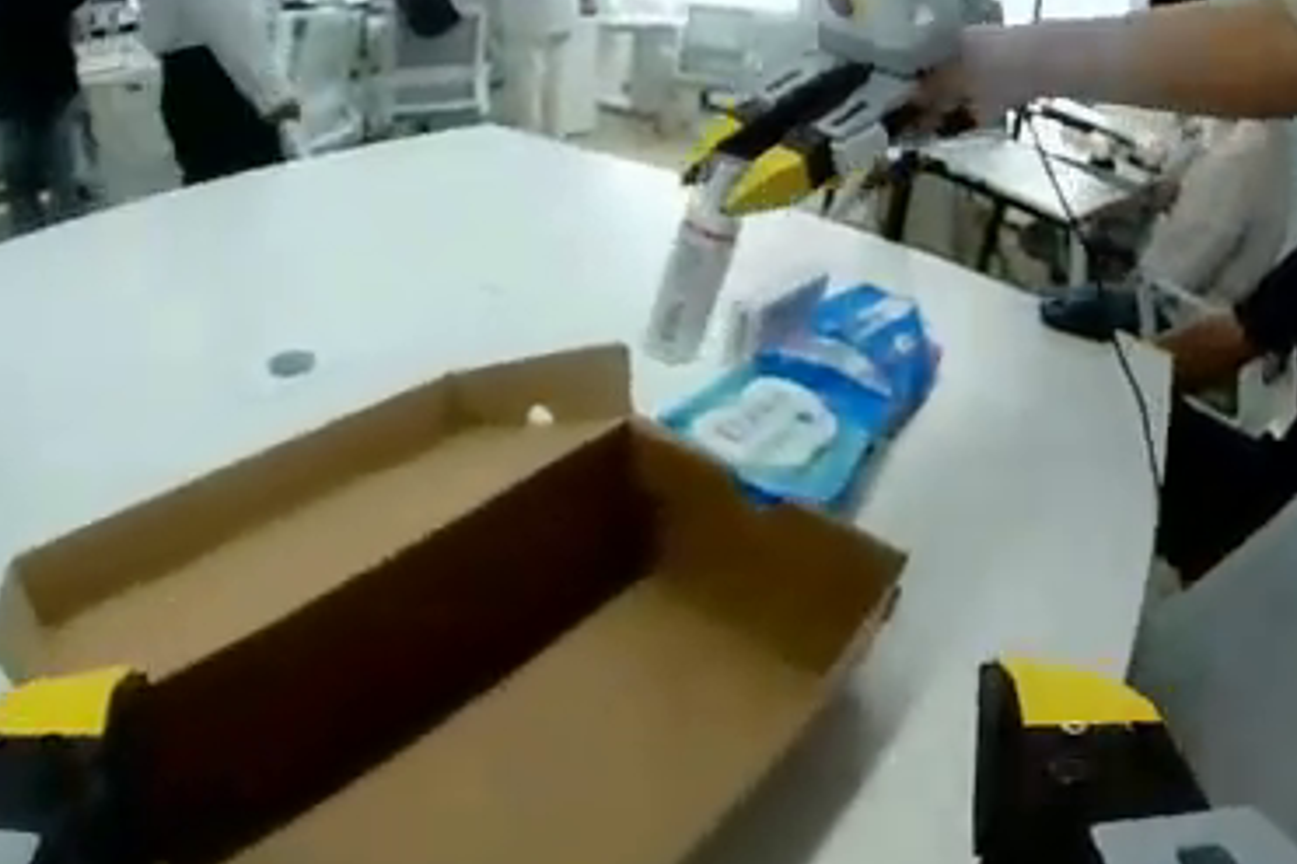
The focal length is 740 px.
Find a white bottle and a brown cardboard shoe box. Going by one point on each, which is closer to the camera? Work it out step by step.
White bottle: pixel (704, 243), depth ≈ 38.4 cm
Brown cardboard shoe box: pixel (480, 652), depth ≈ 32.3 cm
Depths: 32.3 < 38.4
Closer to the camera: brown cardboard shoe box
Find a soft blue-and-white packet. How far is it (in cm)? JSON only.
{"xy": [798, 418], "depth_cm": 45.6}
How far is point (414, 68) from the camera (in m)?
3.140
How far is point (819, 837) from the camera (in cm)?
24.7
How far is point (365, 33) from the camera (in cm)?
294.2
